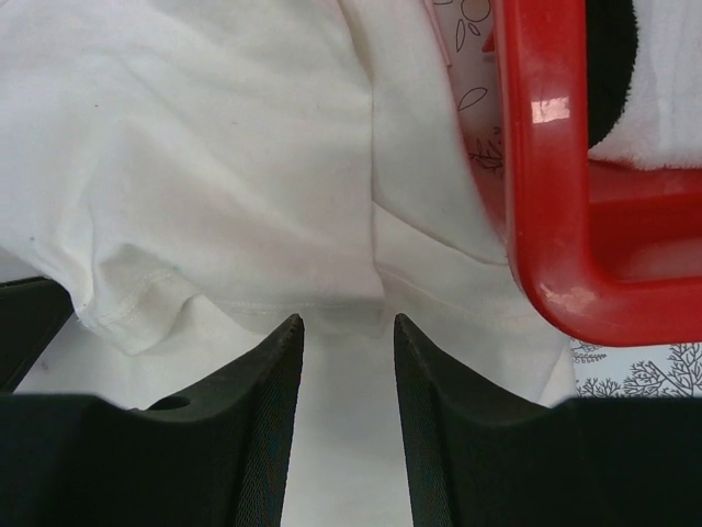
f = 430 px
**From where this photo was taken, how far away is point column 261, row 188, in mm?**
Roughly 161 mm

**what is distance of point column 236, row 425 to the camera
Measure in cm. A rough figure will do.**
Roughly 6 cm

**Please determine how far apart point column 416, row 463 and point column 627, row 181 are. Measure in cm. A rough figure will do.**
Roughly 12 cm

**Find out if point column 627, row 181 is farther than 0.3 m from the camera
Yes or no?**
No

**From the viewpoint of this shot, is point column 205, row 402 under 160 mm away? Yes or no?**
Yes

